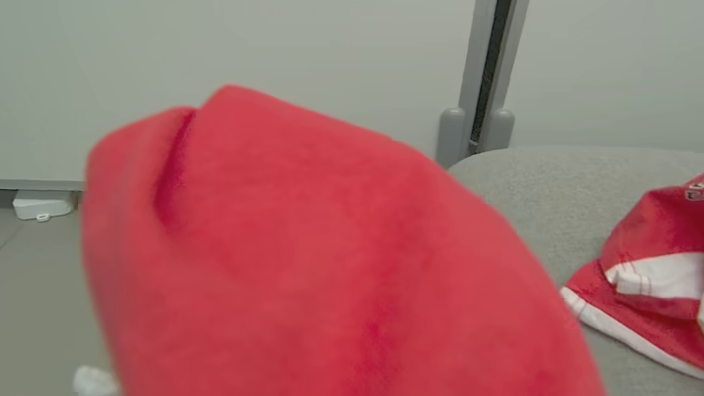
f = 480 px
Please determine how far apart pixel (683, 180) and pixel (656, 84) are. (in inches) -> about 15.6 in
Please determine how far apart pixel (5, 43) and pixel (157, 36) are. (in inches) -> about 8.6 in
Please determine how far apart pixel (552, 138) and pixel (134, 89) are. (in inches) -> about 26.1 in
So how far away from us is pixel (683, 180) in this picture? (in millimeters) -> about 391 mm
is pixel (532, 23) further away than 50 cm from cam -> yes
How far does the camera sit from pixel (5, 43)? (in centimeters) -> about 69.0 cm
